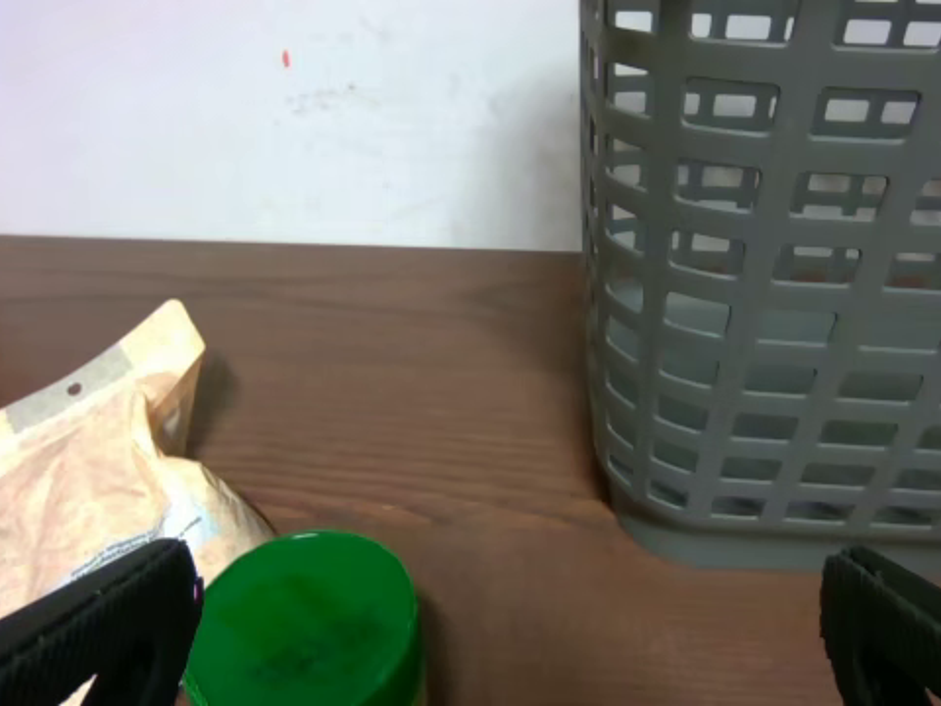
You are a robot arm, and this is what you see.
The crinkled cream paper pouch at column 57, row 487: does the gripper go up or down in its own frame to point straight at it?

Down.

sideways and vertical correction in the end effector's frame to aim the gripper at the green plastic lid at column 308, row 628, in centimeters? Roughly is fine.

6cm left, 8cm down.

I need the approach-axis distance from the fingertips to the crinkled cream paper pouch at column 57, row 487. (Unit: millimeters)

160mm.

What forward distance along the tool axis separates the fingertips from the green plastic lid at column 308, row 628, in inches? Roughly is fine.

2in.

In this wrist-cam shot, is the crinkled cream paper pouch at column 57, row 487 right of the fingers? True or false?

False.

